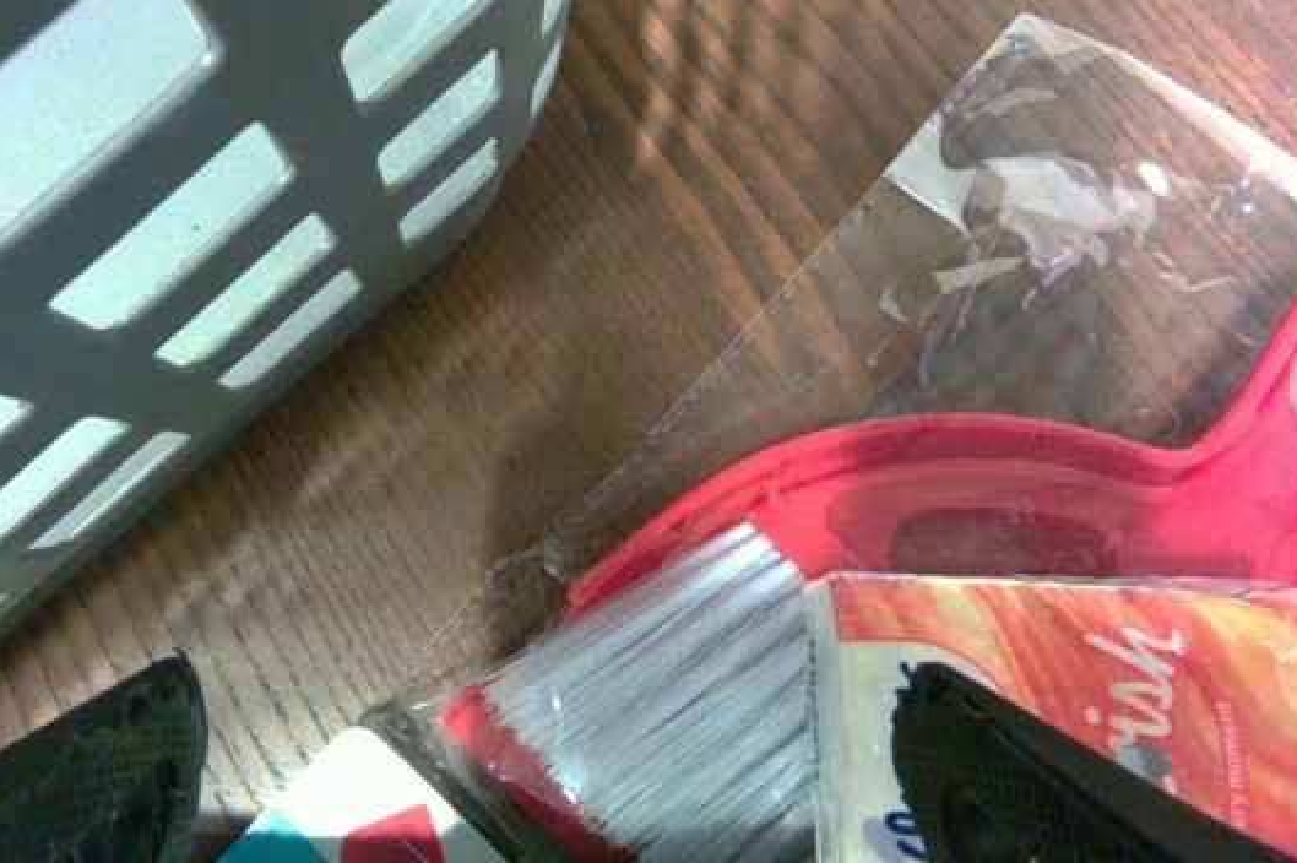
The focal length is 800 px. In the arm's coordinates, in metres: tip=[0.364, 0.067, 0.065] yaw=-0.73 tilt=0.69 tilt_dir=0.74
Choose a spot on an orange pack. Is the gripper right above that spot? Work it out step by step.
Orange pack: pixel (1057, 692)
Spot straight below the gripper: (519, 665)
Offset right in the picture ≈ 0.080 m
Offset up in the picture ≈ -0.001 m
Picture right, in the arm's axes = (cos(yaw), sin(yaw)) = (cos(-0.73), sin(-0.73)) = (0.745, -0.667)
Picture up, in the arm's axes = (-sin(yaw), cos(yaw)) = (0.667, 0.745)
Move = offset right × picture right + offset up × picture up = 0.080 × (0.745, -0.667) + (-0.001) × (0.667, 0.745) = (0.059, -0.054) m
New position = tip + move = (0.364, 0.067) + (0.059, -0.054) = (0.423, 0.013) m
Distance to move = √(0.059² + (-0.054)²) = 0.080 m
Lined up (within 0.02 m)? 0.080 ≥ 0.02, so no
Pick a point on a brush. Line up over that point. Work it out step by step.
Brush: pixel (668, 680)
Spot straight below the gripper: (519, 665)
Offset right in the picture ≈ 0.029 m
Offset up in the picture ≈ -0.002 m
Picture right, in the arm's axes = (cos(yaw), sin(yaw)) = (cos(-0.73), sin(-0.73)) = (0.745, -0.667)
Picture up, in the arm's axes = (-sin(yaw), cos(yaw)) = (0.667, 0.745)
Move = offset right × picture right + offset up × picture up = 0.029 × (0.745, -0.667) + (-0.002) × (0.667, 0.745) = (0.020, -0.021) m
New position = tip + move = (0.364, 0.067) + (0.020, -0.021) = (0.384, 0.046) m
Distance to move = √(0.020² + (-0.021)²) = 0.029 m
Lined up before the move (within 0.02 m)? 0.029 ≥ 0.02, so no
